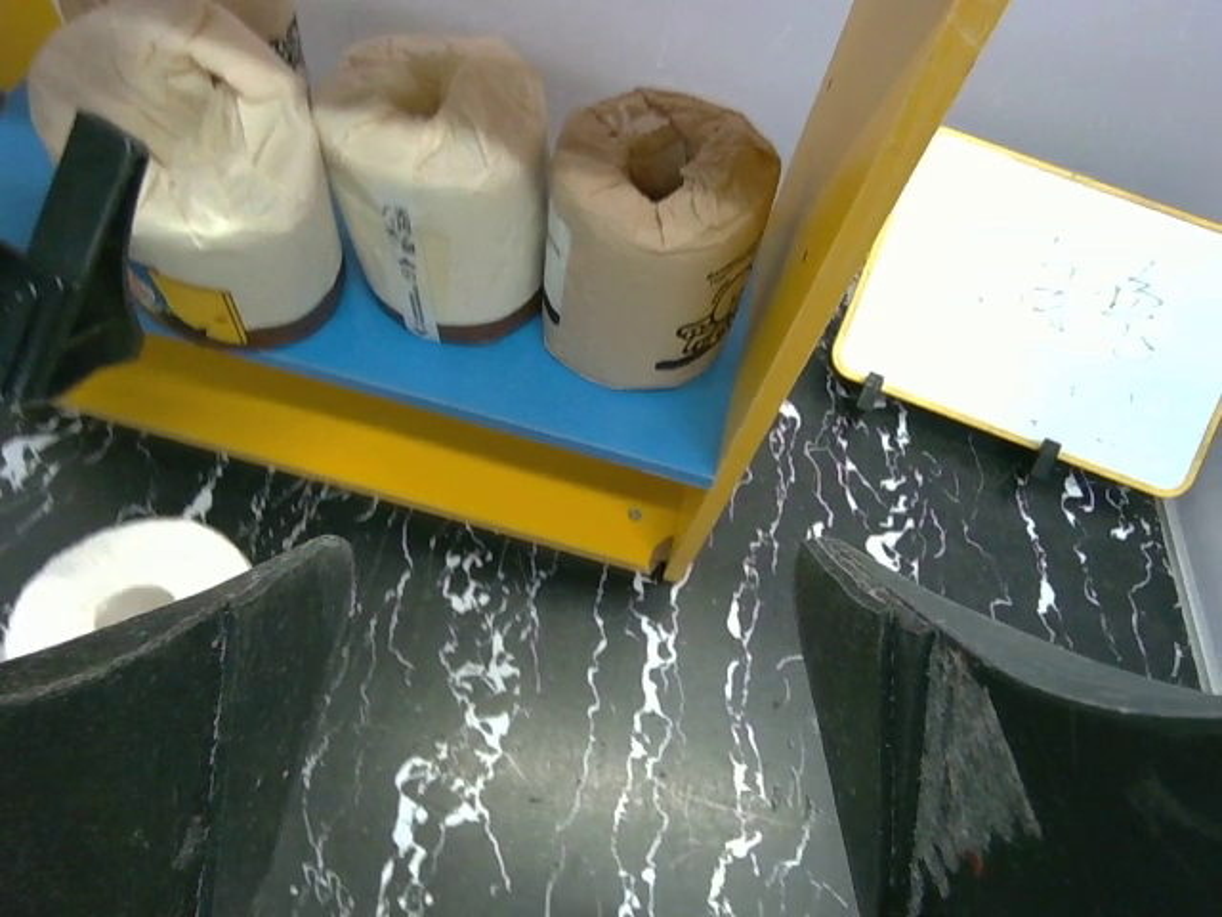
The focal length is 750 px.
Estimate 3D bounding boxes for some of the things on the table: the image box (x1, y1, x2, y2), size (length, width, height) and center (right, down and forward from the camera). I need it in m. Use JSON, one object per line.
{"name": "white paper roll", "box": [313, 34, 546, 342], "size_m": [0.101, 0.090, 0.268], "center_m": [-0.095, -0.093, 0.444]}

